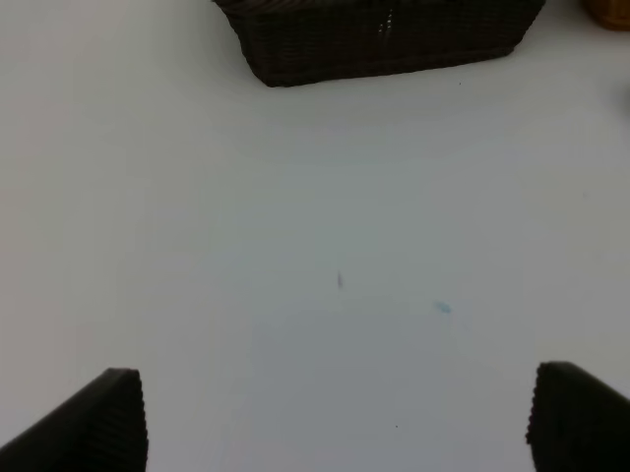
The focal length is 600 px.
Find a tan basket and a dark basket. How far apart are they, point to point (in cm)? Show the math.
Tan basket: at (611, 14), depth ≈ 56.7 cm
Dark basket: at (296, 41), depth ≈ 48.1 cm
Gap in the image plane ≈ 29.8 cm
Depth gap = 56.7 − 48.1 = 8.6 cm
Total distance = √(gap in the image plane² + depth gap²) = √(29.8² + 8.6²) = 31.0 cm
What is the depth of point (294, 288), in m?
0.411
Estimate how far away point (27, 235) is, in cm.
43.7
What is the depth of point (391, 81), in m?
0.536
